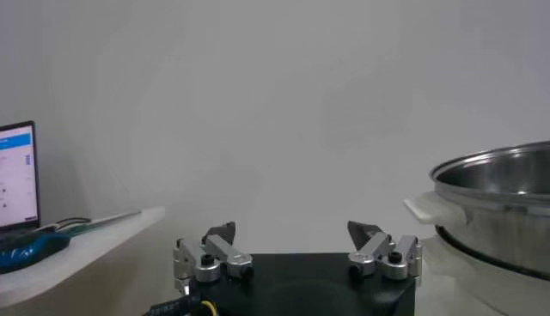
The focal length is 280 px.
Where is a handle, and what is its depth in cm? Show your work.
Position in the image: (434, 210)
Edge pixels: (404, 205), (463, 211)
Size in the image = √((463 - 404)² + (211 - 205)²) = 59 px
Real size ≈ 6.9 cm
Depth = focal length · real size / size in the image = 280 · 6.9 / 59 = 32.7 cm
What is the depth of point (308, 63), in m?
0.621
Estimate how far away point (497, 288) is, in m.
0.269
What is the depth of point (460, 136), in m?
0.603
